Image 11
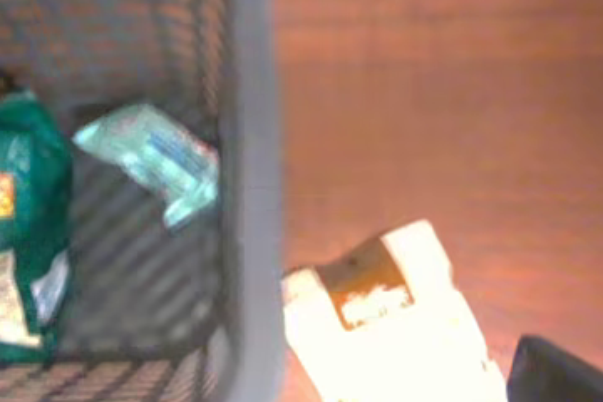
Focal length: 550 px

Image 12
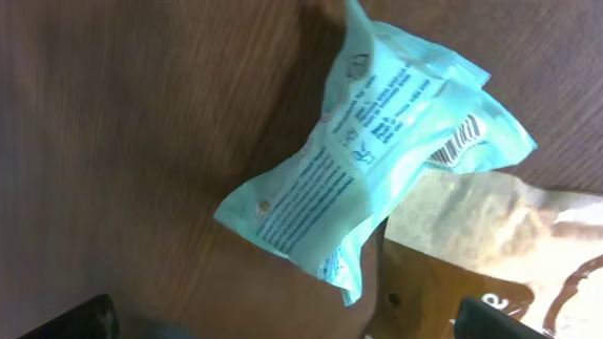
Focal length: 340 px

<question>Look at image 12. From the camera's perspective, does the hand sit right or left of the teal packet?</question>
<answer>left</answer>
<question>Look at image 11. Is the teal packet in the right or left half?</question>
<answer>left</answer>
